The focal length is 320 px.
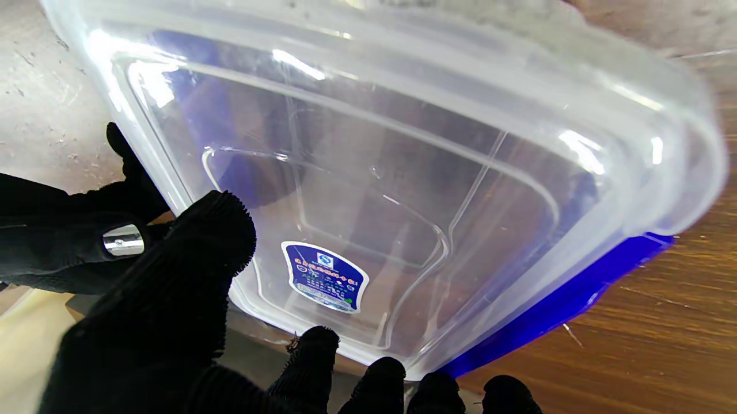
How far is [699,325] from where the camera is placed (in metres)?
0.175

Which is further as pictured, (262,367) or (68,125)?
(262,367)

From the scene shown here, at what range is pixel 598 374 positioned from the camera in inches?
10.25

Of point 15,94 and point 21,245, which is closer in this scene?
point 21,245

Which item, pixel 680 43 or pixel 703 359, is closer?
pixel 680 43

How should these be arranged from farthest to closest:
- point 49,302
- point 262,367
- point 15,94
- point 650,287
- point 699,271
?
point 49,302
point 262,367
point 15,94
point 650,287
point 699,271

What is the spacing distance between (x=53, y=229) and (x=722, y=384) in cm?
42.6

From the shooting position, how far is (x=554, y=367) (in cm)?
27.9

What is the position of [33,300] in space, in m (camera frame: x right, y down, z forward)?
(-0.842, 0.207, 0.794)

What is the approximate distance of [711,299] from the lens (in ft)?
0.518

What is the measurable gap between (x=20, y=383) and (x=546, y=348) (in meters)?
0.990

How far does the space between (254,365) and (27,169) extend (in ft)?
1.409

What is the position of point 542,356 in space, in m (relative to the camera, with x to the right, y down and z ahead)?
(0.158, 0.119, 0.273)

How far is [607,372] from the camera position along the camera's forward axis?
9.96 inches

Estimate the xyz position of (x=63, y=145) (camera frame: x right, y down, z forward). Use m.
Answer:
(-0.292, -0.073, 0.305)

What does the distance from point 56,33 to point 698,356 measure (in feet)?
1.454

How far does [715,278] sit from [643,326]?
6.0 cm

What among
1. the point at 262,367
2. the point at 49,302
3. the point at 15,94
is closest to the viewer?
the point at 15,94

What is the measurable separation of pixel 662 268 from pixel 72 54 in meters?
0.354

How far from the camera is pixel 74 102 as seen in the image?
23.4cm

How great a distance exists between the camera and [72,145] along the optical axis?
0.969ft

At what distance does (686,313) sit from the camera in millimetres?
173

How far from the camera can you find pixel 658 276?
0.160m
